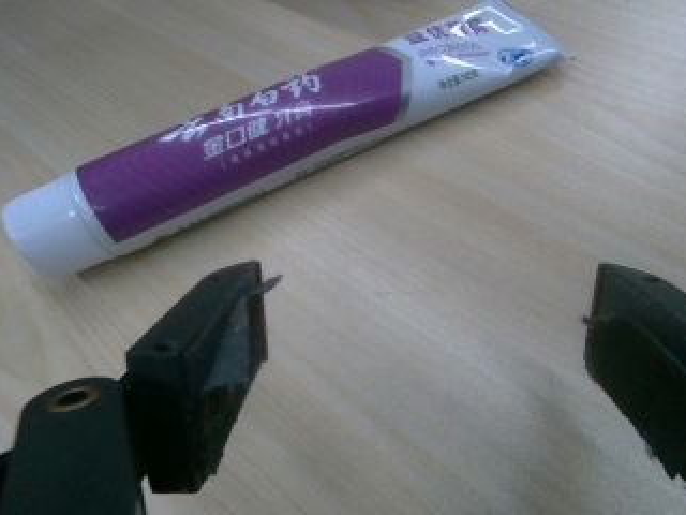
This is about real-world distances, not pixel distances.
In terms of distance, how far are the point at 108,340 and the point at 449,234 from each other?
111 mm

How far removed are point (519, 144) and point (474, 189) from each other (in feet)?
0.086

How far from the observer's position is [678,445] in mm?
65

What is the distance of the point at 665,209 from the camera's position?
13.9cm

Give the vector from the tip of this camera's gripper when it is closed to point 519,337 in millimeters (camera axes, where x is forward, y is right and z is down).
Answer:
(15, 31, 16)

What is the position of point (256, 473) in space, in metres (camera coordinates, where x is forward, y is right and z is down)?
(0.121, -0.022, 0.055)

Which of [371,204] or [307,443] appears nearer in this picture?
[307,443]

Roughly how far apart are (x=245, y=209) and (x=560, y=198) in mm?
107

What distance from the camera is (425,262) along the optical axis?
0.144 m

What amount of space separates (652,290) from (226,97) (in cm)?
17.9

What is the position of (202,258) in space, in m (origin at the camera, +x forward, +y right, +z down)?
(0.160, -0.046, 0.000)

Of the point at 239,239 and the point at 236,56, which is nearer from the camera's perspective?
the point at 239,239

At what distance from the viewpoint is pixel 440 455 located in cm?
11.5

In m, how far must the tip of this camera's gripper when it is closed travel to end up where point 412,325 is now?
0.026

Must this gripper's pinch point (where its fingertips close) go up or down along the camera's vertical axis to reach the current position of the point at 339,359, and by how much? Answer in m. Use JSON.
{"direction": "down", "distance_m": 0.022}

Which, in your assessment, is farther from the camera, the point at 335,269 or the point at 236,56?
the point at 236,56

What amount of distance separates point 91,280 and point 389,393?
0.351 ft

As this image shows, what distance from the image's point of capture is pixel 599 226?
0.140 m

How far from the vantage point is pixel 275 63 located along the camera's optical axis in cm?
20.9

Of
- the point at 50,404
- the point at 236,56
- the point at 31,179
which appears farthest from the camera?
the point at 236,56

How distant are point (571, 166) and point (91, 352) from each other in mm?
166

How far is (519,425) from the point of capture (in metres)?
0.115

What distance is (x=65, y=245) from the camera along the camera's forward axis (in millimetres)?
143

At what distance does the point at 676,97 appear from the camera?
0.529 feet

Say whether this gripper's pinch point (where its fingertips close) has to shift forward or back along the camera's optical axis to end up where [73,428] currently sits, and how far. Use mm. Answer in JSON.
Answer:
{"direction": "back", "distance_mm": 52}

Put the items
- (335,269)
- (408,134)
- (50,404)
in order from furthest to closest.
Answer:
(408,134)
(335,269)
(50,404)

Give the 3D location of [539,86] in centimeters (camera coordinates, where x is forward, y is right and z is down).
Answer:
(17.5, 7.6, -6.6)
